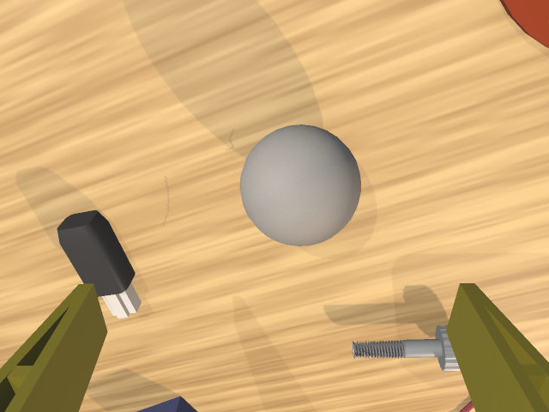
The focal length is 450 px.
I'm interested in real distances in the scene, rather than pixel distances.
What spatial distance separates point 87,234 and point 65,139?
1.46 inches

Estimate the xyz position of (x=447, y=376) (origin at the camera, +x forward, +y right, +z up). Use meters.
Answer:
(0.221, 0.085, -0.084)

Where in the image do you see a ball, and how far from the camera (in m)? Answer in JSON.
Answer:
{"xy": [300, 185], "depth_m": 0.128}

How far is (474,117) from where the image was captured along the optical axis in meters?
0.152

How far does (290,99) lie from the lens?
0.154m

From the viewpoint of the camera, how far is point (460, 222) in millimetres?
174

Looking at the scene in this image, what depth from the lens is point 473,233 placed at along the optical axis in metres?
0.176

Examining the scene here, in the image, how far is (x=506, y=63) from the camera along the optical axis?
14.2cm

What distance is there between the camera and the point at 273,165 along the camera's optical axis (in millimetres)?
131

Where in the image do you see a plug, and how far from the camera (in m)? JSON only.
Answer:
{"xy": [99, 260], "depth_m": 0.180}

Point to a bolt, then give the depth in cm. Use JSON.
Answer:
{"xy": [413, 349], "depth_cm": 19.5}

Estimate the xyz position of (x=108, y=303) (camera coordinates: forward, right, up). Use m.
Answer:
(0.198, -0.073, -0.043)

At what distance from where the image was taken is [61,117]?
16.4cm

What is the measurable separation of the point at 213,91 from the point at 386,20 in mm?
61

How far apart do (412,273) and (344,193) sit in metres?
0.075

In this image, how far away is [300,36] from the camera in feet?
0.468

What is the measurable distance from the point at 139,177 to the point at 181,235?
0.030m

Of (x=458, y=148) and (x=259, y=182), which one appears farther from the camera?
(x=458, y=148)
